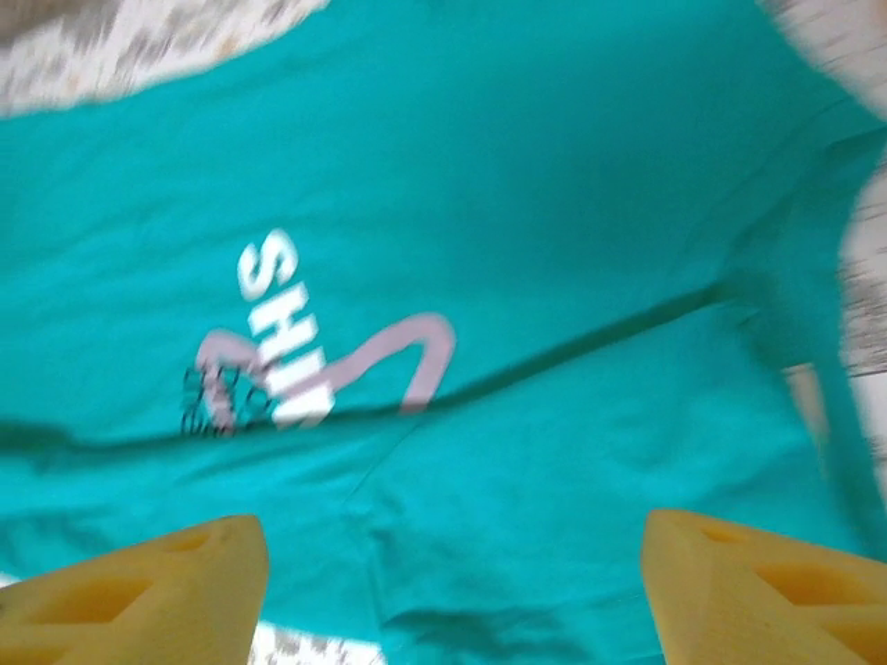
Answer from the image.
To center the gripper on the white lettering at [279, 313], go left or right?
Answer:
left
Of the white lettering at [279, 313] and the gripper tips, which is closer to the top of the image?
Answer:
the white lettering at [279, 313]
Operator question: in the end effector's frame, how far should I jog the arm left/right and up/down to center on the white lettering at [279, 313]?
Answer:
left by 8.1 cm / down by 3.1 cm
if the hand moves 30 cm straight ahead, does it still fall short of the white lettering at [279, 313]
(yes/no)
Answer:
no
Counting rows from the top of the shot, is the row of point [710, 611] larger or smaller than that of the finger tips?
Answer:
larger
